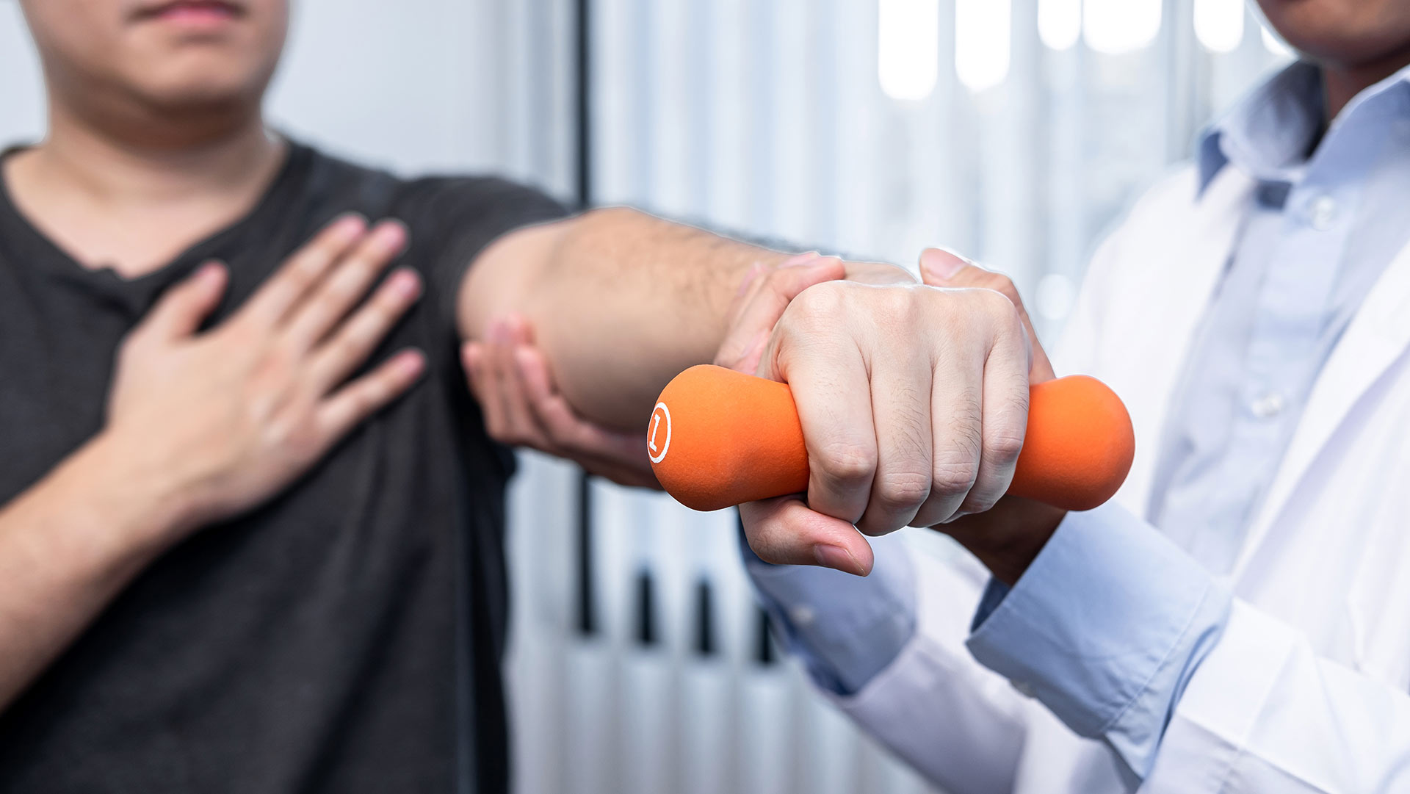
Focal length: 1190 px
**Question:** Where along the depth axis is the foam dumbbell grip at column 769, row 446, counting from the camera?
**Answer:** 16.7 in

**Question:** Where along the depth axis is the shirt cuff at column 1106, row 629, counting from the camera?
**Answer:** 22.4 in

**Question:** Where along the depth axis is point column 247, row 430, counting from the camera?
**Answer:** 29.4 in

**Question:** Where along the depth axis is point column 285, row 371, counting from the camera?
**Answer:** 30.5 in

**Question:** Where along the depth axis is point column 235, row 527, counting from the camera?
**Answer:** 30.0 in

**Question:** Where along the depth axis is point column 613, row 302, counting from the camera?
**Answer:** 27.1 in

